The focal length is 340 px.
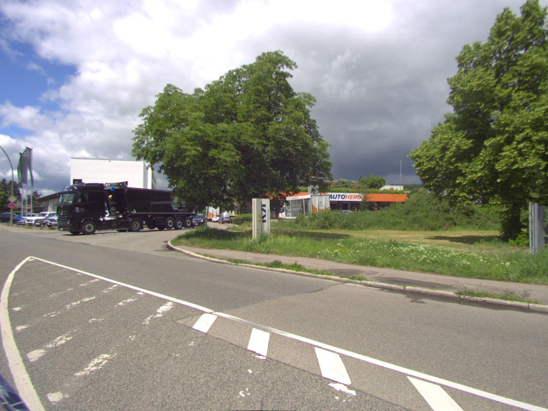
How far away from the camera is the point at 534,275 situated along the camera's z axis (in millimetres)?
8219

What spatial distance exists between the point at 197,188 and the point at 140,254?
189 inches

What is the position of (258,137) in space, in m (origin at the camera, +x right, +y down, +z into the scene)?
(-0.82, -3.43, 17.76)

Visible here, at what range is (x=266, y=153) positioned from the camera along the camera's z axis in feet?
58.7

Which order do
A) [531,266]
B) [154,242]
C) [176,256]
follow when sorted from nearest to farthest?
1. [531,266]
2. [176,256]
3. [154,242]

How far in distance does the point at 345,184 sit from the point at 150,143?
46.7 m

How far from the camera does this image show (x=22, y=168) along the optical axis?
40.4 meters

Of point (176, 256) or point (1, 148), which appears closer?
point (176, 256)

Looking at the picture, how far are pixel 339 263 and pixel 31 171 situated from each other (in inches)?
1652

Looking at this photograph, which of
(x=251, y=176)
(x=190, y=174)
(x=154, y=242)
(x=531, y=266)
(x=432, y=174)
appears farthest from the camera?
(x=432, y=174)

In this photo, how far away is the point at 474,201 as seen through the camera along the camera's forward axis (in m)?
17.9

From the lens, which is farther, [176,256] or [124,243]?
[124,243]

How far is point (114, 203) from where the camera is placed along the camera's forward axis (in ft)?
88.4

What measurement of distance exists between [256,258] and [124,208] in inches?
749

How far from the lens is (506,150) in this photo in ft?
53.4

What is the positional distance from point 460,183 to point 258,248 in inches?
465

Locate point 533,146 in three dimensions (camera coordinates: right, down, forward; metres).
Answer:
(11.38, -2.52, 15.52)

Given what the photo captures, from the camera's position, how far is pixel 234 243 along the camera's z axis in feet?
49.3

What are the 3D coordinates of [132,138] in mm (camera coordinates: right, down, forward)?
(-7405, -3387, 17553)

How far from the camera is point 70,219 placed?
2336 centimetres

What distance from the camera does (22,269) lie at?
8.74 m

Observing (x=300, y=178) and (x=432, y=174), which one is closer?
(x=432, y=174)

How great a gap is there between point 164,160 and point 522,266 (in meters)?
14.8
